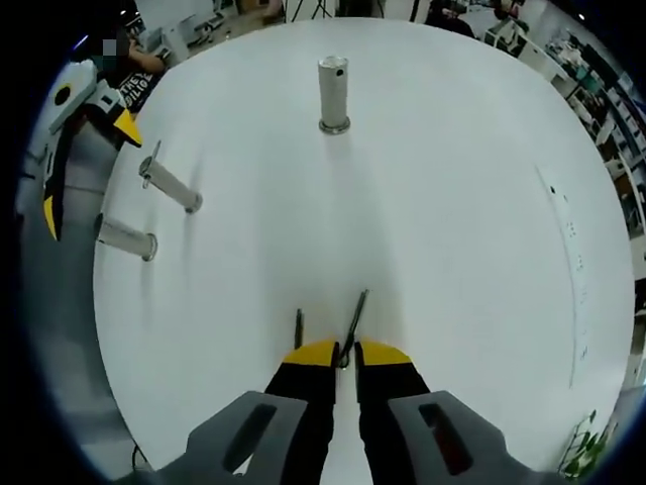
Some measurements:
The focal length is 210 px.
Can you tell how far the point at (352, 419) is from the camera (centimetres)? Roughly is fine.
11cm
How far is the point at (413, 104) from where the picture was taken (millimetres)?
169mm
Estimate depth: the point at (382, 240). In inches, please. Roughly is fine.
5in
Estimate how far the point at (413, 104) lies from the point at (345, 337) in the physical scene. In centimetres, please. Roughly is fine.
22cm
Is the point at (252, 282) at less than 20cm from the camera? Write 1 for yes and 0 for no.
1
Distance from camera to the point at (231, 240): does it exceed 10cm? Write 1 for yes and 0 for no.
1
